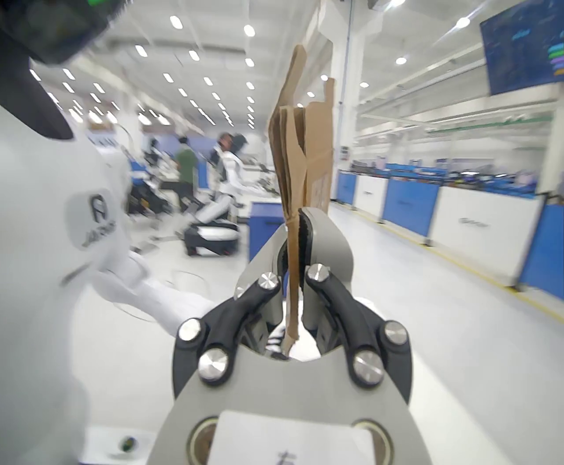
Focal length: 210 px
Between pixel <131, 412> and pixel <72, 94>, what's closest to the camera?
Pixel <131, 412>.
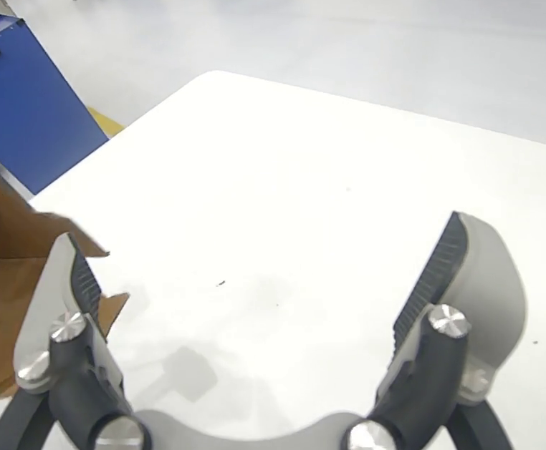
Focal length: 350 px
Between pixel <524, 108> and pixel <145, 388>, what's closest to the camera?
Pixel <145, 388>.
